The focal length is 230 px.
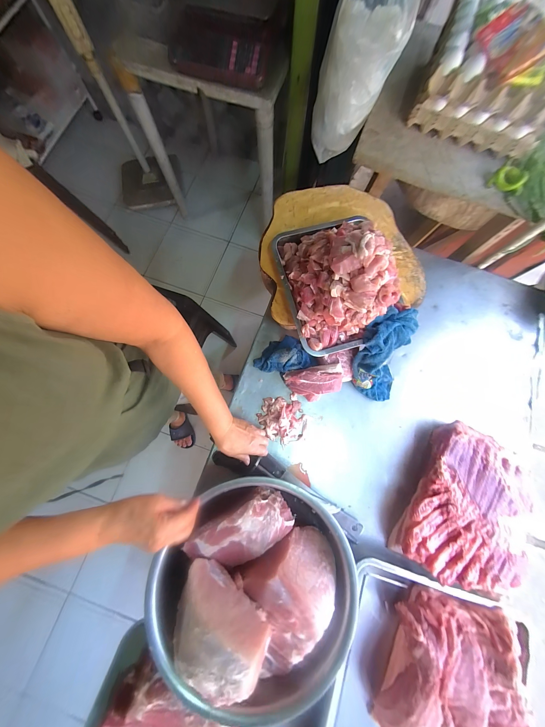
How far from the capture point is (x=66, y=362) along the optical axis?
17.9 cm

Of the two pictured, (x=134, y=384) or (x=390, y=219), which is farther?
(x=390, y=219)

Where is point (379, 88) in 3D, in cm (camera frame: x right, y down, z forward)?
(24.8, -63.4, 52.9)

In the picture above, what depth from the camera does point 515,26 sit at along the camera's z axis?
47.1 cm

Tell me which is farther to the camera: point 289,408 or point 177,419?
point 177,419

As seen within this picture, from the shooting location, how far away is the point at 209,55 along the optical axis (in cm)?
72.6

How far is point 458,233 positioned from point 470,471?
123.0 centimetres

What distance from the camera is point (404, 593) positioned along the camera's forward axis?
20.49 inches

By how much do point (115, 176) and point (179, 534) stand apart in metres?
1.995

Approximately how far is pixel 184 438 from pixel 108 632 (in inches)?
35.45

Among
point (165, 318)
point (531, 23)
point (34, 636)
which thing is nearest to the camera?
point (165, 318)

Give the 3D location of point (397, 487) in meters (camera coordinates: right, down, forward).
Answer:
(0.311, 0.309, 0.572)

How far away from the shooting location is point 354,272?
0.420 meters

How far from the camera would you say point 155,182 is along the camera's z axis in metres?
1.370

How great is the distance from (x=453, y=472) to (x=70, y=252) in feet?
2.430

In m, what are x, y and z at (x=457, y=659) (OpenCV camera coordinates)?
(0.348, 0.559, 0.432)

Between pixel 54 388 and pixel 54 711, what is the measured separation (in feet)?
5.748

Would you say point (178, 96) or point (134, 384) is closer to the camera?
point (134, 384)

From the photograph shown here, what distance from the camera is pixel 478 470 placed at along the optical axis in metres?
0.526

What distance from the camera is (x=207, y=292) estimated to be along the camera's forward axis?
4.567ft

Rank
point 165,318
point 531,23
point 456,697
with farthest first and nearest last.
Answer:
point 531,23 → point 456,697 → point 165,318

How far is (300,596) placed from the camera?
0.395m

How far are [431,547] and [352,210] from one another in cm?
81.6
